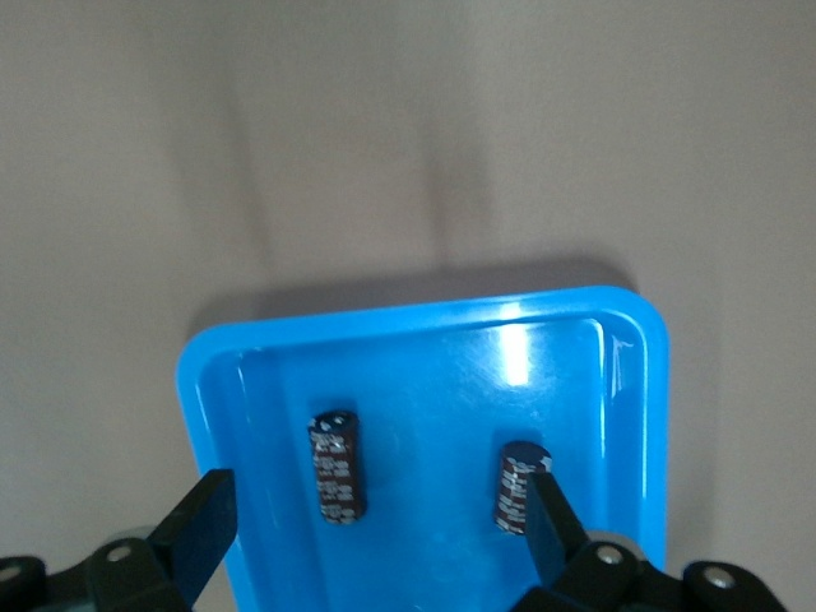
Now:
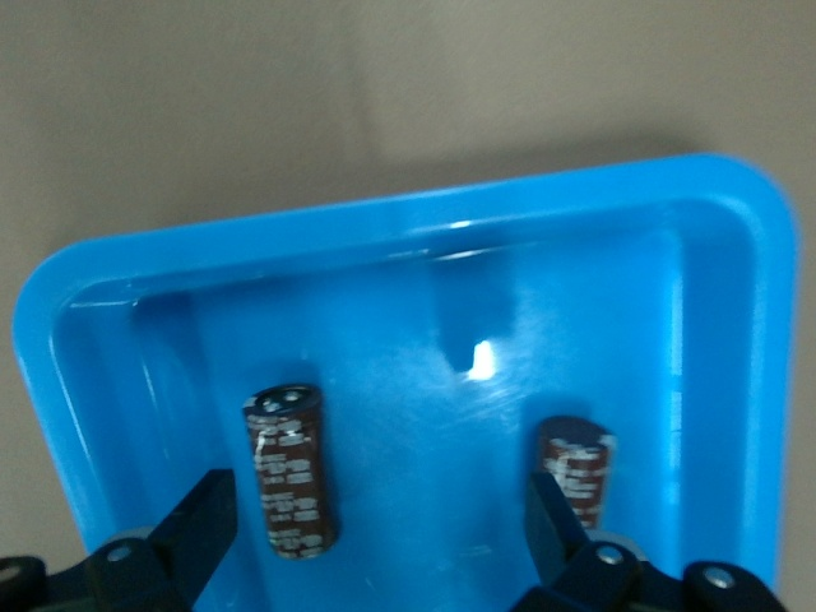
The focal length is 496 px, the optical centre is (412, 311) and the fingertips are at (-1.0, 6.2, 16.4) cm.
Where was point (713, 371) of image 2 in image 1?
[621, 418]
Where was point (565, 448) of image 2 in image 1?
[515, 464]
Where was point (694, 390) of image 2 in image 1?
[612, 428]
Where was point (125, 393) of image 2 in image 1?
[234, 412]
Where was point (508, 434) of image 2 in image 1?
[483, 451]
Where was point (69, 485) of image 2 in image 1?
[200, 467]
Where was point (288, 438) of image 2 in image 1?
[335, 447]
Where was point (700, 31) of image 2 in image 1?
[615, 200]
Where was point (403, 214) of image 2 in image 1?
[416, 316]
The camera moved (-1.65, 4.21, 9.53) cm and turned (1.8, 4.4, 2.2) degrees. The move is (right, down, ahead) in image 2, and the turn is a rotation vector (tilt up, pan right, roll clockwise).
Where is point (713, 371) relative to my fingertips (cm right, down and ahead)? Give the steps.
Match in image 1: (621, 418)
Lens distortion: small
Without the rotation = (621, 418) rotated by (-1.8, -4.4, -2.2) degrees = (583, 424)
Disparity in x = 583 - 713 = -130 px
Pixels from centre = 583 - 412 = 171 px
Depth = (focal length * move right - pixels from centre * move ahead) / disparity = (496 * (-1.65) - 171 * 9.53) / (-130) = (-818.4 - 1629.63) / (-130) = -2448.03 / (-130) = 18.8 cm
Right of the camera = (x - centre x) * depth / focal length = (713 - 412) * 18.8 / 496 = 11.4 cm
Down from the camera = (y - centre y) * depth / focal length = (371 - 311) * 18.8 / 496 = 2.3 cm
From the fingertips = (right, down, depth) - fingertips = (11.4, 2.3, 18.8) - (-1.0, 6.2, 16.4) = (12.4, -3.9, 2.4) cm
Would closing now pinch that exact spot? no
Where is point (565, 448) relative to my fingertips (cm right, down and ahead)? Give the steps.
Match in image 1: (515, 464)
Lens distortion: small
Without the rotation = (515, 464) rotated by (-1.8, -4.4, -2.2) degrees = (483, 476)
Disparity in x = 483 - 565 = -82 px
Pixels from centre = 483 - 412 = 71 px
Depth = (focal length * move right - pixels from centre * move ahead) / disparity = (496 * (-1.65) - 71 * 9.53) / (-82) = (-818.4 - 676.63) / (-82) = -1495.03 / (-82) = 18.2 cm
Right of the camera = (x - centre x) * depth / focal length = (565 - 412) * 18.2 / 496 = 5.6 cm
Down from the camera = (y - centre y) * depth / focal length = (448 - 311) * 18.2 / 496 = 5.0 cm
From the fingertips = (right, down, depth) - fingertips = (5.6, 5.0, 18.2) - (-1.0, 6.2, 16.4) = (6.6, -1.2, 1.8) cm
Would closing now pinch that exact spot? no
